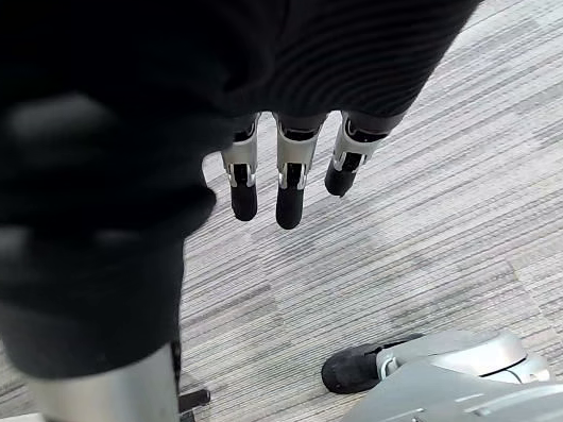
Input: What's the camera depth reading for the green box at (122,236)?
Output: can't see any green box
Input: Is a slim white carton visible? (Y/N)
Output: N
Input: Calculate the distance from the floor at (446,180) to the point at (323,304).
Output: 30.1cm
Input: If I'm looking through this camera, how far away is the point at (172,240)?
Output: 5.5cm
